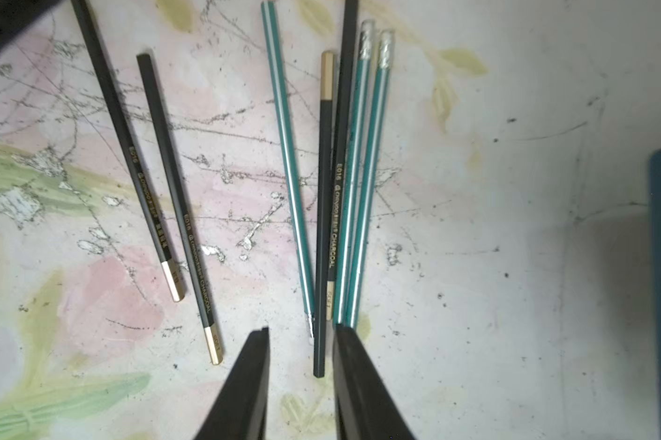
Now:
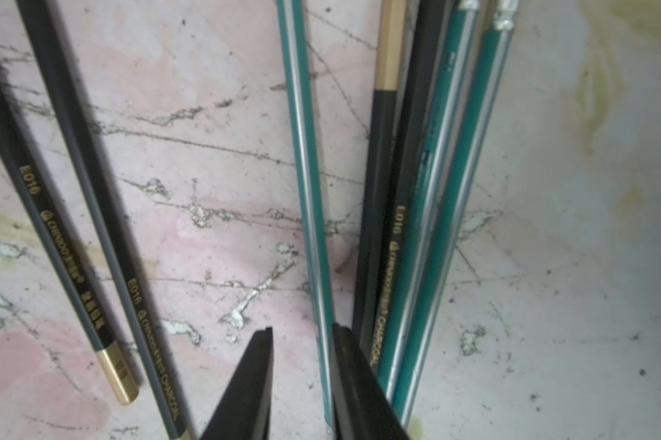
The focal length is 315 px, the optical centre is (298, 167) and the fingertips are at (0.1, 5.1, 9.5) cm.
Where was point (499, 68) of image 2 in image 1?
[384, 87]
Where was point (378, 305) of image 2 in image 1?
[330, 227]
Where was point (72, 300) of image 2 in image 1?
[150, 228]
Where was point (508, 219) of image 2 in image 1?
[405, 173]
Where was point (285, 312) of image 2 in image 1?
[277, 238]
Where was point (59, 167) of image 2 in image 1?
[148, 149]
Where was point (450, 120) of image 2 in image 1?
[362, 115]
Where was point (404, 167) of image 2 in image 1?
[340, 142]
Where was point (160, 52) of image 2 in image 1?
[207, 85]
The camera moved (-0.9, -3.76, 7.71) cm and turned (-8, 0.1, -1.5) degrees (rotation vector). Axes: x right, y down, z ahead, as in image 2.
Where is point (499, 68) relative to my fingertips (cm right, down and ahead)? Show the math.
Same point in image 1: (384, 87)
Lens distortion: small
Corrected for the turn = (384, 87) rotated by (8, -0.1, 1.5) degrees = (390, 41)
Disparity in x = 390 − 499 = -109 px
Pixels from centre = 390 − 298 = 92 px
Depth = (focal length × move right − pixels from centre × move ahead) / disparity = (315 × (-0.9) − 92 × 7.71) / (-109) = (-283.5 − 709.32) / (-109) = -992.82 / (-109) = 9.1 cm
Right of the camera ≈ 5.8 cm
Down from the camera ≈ -2.7 cm
Offset = (right, down, depth) − fingertips = (5.8, -2.7, 9.1) − (0.1, 5.1, 9.5) = (5.7, -7.8, -0.4) cm
Is that point where the fingertips would close? no
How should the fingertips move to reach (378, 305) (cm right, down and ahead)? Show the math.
Same point in image 1: (330, 227)
Lens distortion: small
Corrected for the turn = (330, 227) rotated by (8, -0.1, 1.5) degrees = (328, 183)
Disparity in y = 183 − 305 = -122 px
Pixels from centre = 183 − 167 = 16 px
Depth = (focal length × move down − pixels from centre × move ahead) / disparity = (315 × (-3.76) − 16 × 7.71) / (-122) = (-1184.4 − 123.36) / (-122) = -1307.76 / (-122) = 10.7 cm
Right of the camera ≈ 2.7 cm
Down from the camera ≈ 4.4 cm
Offset = (right, down, depth) − fingertips = (2.7, 4.4, 10.7) − (0.1, 5.1, 9.5) = (2.6, -0.7, 1.2) cm
Is that point where the fingertips would close? maybe
